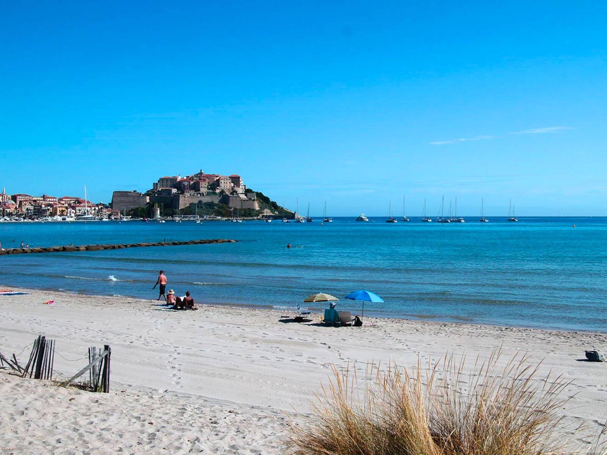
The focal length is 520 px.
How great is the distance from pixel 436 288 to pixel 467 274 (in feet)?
23.5

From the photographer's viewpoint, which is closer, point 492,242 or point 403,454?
point 403,454

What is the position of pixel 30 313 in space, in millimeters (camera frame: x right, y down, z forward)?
(-8698, 2734, 16252)

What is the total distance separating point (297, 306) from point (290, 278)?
460 inches

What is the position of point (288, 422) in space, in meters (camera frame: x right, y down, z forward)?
(-0.15, 1.94, 5.15)

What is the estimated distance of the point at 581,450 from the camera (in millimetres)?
4062

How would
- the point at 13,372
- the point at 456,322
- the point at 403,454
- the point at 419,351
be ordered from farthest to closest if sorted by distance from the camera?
the point at 456,322 > the point at 419,351 > the point at 13,372 > the point at 403,454

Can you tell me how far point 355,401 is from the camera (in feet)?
24.0

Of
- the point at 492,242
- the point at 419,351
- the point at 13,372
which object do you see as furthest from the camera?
the point at 492,242

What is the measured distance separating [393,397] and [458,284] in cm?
2359

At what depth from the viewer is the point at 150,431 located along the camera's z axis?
20.2ft

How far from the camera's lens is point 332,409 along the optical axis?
426 centimetres

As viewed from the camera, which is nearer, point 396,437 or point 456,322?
point 396,437

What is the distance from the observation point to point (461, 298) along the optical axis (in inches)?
862

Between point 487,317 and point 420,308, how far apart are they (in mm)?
2524

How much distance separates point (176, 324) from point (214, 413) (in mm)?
8221

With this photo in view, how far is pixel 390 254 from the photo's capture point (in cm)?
4755

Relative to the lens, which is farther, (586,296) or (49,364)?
(586,296)

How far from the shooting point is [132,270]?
114 ft

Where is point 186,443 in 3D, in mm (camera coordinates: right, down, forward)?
(-1329, 2440, 5812)

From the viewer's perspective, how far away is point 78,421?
629cm

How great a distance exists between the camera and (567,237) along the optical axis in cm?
7953

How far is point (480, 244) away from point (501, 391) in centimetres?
5922
